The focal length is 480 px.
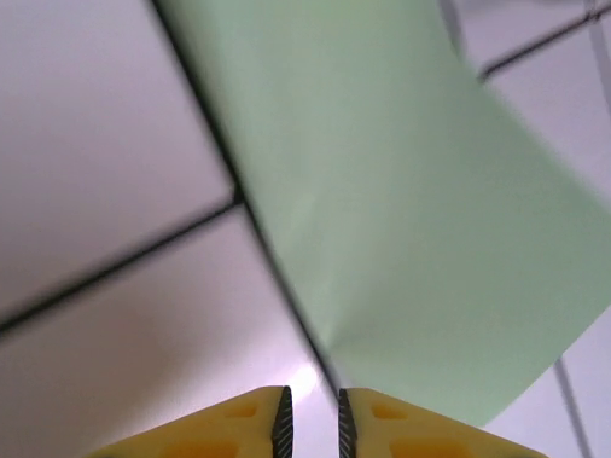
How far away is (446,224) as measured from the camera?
0.163m

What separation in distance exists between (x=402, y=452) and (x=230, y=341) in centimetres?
6.0

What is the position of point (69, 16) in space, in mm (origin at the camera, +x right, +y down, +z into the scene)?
(-49, -44, 100)

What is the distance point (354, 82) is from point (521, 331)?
0.117 meters

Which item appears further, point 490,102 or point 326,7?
point 490,102

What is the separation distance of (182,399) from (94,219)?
46 mm

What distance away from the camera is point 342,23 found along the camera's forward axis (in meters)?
0.140

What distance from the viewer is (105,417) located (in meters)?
0.102

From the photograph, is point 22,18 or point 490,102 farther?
point 490,102

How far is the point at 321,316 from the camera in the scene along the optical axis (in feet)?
0.439

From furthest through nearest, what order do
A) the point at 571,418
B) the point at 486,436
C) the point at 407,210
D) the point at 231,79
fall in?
the point at 571,418 > the point at 407,210 > the point at 231,79 > the point at 486,436

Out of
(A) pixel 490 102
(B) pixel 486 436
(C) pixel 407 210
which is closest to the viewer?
(B) pixel 486 436

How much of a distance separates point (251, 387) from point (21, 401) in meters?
0.051

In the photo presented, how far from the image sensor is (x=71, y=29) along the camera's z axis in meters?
0.100

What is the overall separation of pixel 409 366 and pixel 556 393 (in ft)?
0.295

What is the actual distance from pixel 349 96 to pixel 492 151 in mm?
68

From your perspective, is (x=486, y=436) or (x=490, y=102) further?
(x=490, y=102)

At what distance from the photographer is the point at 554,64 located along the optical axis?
20.3cm

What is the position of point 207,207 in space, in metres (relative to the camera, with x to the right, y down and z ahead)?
(-0.024, -0.005, 0.116)

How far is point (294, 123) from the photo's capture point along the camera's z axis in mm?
130

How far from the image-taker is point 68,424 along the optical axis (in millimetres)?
98

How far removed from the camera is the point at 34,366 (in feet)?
0.313

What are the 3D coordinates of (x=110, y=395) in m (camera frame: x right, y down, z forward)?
(-0.042, 0.036, 0.103)
